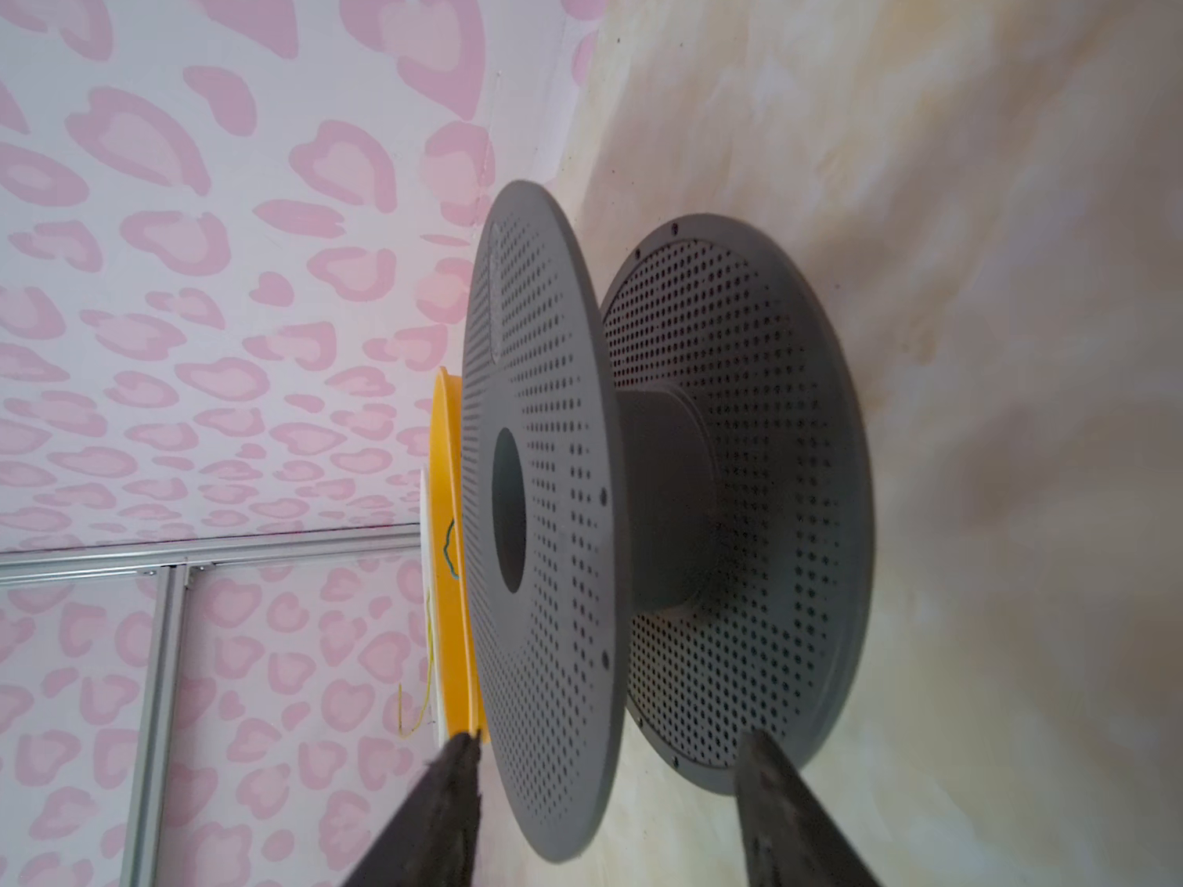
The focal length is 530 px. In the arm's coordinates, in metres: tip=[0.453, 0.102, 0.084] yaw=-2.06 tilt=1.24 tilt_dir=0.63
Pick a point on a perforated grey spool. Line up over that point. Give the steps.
Perforated grey spool: at (542, 506)
Where the gripper would land: (892, 691)
Offset right in the image ≈ -0.051 m
Offset up in the image ≈ 0.038 m
Image right, in the arm's axes = (cos(yaw), sin(yaw)) = (cos(-2.06), sin(-2.06)) = (-0.470, -0.883)
Image up, in the arm's axes = (-sin(yaw), cos(yaw)) = (0.883, -0.470)
Move = offset right · image right + offset up · image up = -0.051 · (-0.470, -0.883) + 0.038 · (0.883, -0.470) = (0.058, 0.027) m
Goal = tip + move = (0.453, 0.102) + (0.058, 0.027) = (0.511, 0.129) m
Distance to move = √(0.058² + 0.027²) = 0.064 m
Lined up before moving (within 0.02 m)? 0.064 ≥ 0.02, so no
